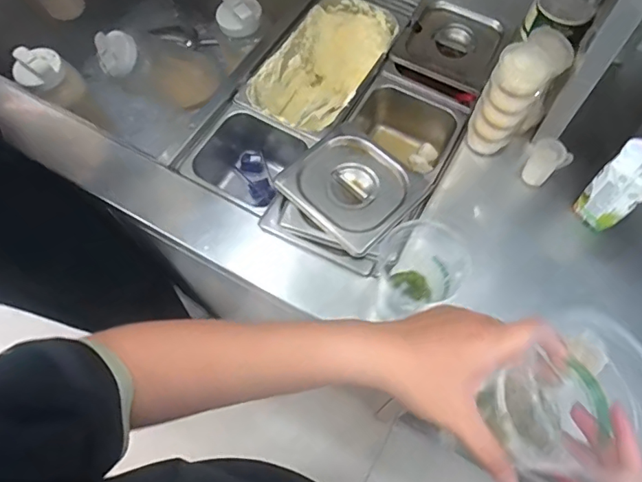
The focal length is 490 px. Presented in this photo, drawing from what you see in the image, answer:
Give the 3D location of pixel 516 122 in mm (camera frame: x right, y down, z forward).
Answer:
(269, -163, 659)

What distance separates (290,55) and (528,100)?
1.410ft

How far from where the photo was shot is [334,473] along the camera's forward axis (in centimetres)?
126.2

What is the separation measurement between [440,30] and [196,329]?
708 millimetres

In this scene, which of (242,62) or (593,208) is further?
(242,62)

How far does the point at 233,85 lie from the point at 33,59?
401 millimetres

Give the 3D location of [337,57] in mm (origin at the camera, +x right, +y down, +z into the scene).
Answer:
(32, -353, 934)

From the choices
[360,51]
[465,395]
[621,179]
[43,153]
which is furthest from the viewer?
[360,51]

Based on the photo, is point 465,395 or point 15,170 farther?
point 15,170

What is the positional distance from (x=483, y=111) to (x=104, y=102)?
955mm

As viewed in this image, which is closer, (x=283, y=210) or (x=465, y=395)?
(x=465, y=395)

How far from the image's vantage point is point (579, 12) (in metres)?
0.719

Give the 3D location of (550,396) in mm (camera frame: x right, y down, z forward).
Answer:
(170, 115, 360)

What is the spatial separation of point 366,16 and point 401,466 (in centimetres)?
105.9

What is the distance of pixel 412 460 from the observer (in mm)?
1257

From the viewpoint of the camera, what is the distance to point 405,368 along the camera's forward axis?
0.329 m

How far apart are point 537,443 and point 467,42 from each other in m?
0.695

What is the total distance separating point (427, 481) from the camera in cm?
124.0

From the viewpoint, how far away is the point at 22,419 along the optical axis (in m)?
0.244

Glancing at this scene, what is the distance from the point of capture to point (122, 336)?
0.371 m

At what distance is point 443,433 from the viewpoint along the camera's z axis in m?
1.236

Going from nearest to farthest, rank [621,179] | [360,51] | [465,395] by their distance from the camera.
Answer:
[465,395], [621,179], [360,51]

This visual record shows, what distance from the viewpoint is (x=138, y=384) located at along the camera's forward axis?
355mm
